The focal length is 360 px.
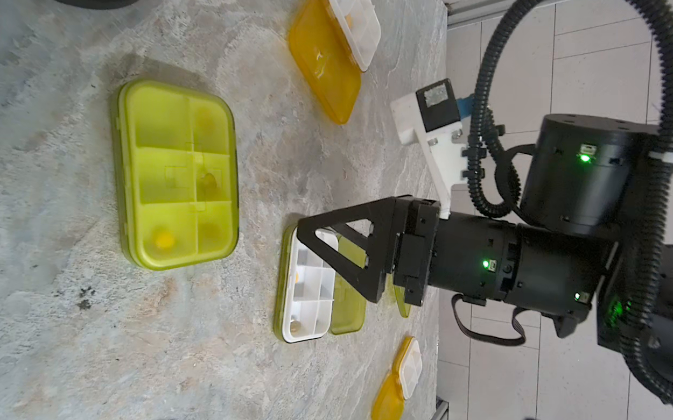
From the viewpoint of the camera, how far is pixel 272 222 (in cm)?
28.8

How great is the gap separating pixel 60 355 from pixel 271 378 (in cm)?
15.5

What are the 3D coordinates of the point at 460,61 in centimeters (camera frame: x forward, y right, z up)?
(65.9, 22.4, 25.0)

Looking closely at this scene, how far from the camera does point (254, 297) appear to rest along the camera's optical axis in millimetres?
273

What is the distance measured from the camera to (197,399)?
235 mm

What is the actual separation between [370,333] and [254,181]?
245mm

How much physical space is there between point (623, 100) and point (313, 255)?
1.749ft

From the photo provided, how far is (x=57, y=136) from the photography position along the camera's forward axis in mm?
172

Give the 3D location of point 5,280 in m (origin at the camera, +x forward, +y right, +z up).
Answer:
(0.157, -0.142, -0.028)

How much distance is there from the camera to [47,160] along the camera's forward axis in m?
0.169

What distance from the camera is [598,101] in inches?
21.84

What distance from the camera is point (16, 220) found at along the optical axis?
6.30 inches

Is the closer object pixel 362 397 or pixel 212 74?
pixel 212 74

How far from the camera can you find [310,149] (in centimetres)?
32.6

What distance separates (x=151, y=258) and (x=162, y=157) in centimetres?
5.0

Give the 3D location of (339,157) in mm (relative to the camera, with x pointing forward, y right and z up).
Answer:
(365, 3, 48)

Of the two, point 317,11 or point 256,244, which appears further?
point 317,11

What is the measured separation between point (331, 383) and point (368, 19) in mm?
348

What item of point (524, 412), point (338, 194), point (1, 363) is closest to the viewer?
point (1, 363)

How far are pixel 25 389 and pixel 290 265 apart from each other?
0.175 m

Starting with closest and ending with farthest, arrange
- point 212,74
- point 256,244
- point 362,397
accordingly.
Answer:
1. point 212,74
2. point 256,244
3. point 362,397

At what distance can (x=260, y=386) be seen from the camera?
281 millimetres

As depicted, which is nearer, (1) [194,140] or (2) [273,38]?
(1) [194,140]
